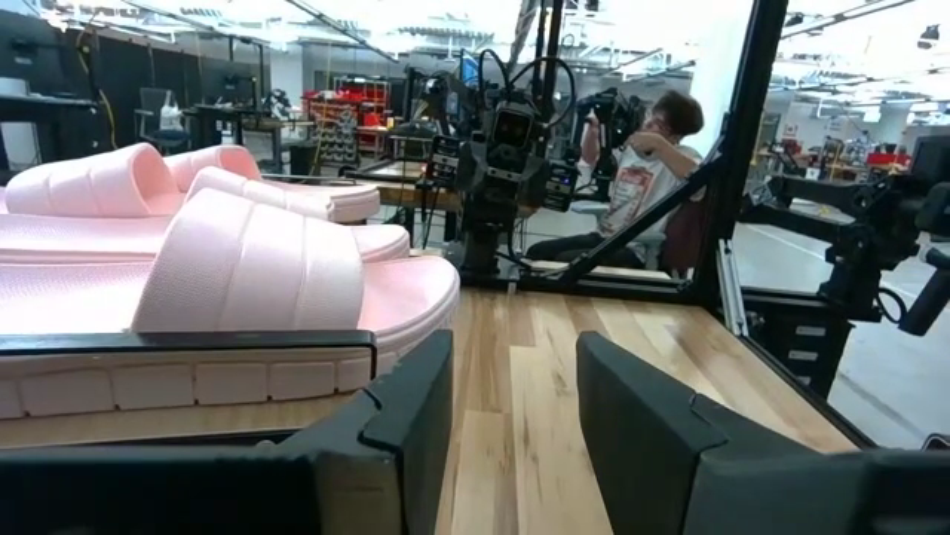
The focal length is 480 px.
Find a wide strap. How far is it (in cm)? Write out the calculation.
Pixel: (259, 265)
Edge pixels: (157, 261), (360, 258)
Size in pixels = √((360 − 157)² + (261 − 258)²) = 203 px
Physical size ≈ 6.9 cm
Depth = focal length × physical size / size in pixels = 480 × 6.9 / 203 = 16.3 cm
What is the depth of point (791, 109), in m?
4.389
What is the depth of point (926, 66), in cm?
389.5
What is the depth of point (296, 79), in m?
4.826
